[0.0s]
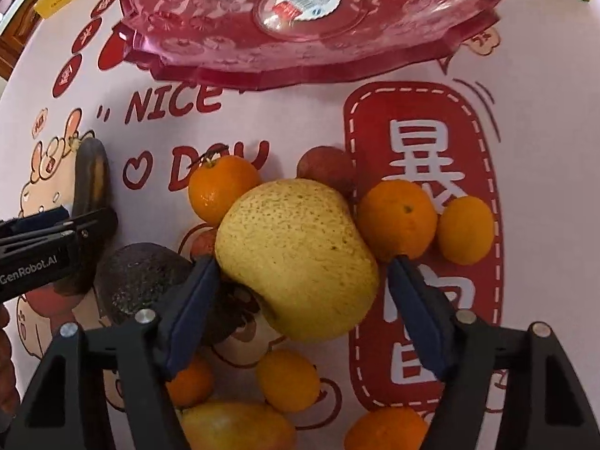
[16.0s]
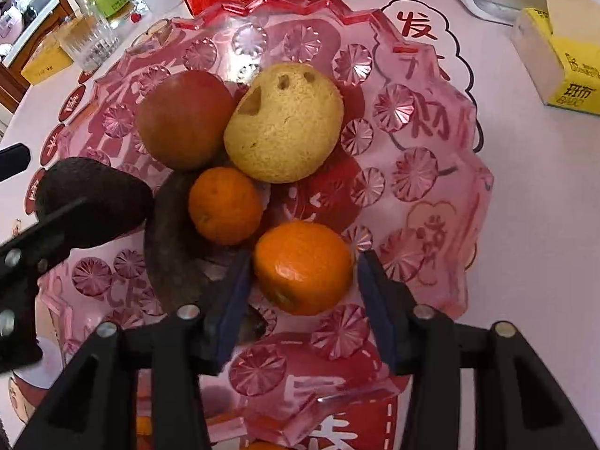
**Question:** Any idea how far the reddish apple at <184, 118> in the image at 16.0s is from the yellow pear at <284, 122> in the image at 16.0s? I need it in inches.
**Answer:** Approximately 2.5 inches.

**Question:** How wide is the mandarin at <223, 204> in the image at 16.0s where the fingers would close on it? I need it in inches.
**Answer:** I'd put it at 1.8 inches.

